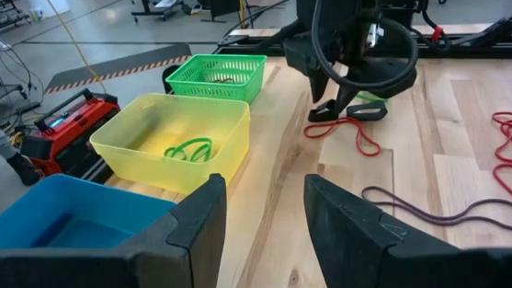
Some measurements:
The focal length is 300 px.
Do I correct left or right to get aligned with the blue bin at 73,213? Tell me briefly.
Left, that's it.
How far are you from the yellow basket at 164,120? Measure from the fingertips. Round it. Tell me briefly.
approx 39 cm
Along the approach direction, how far is the blue bin at 73,213 past the fingertips? Round it. Tell me briefly.
20 cm ahead.
Please tell me how far I should go up or down in the gripper's own frame to center on the blue bin at 73,213. Round it. Tell me briefly.
Target offset 15 cm down.
